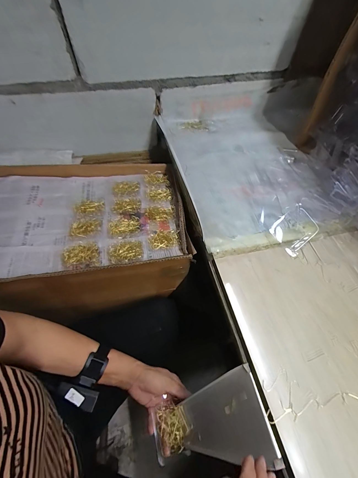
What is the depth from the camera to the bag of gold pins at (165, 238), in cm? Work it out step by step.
Edge pixels: (148, 241), (179, 237)
Actual size across the line of sight ~ 6.8 cm
Size in pixels = sqrt((179 - 148)**2 + (241 - 237)**2) = 31 px
Focal length ~ 220 px
Depth = focal length * actual size / size in pixels = 220 * 6.8 / 31 = 48.3 cm
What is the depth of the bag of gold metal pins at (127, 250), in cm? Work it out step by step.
Edge pixels: (107, 254), (143, 248)
Actual size across the line of sight ~ 7.5 cm
Size in pixels = sqrt((143 - 107)**2 + (254 - 248)**2) = 36 px
Depth = focal length * actual size / size in pixels = 220 * 7.5 / 36 = 45.8 cm
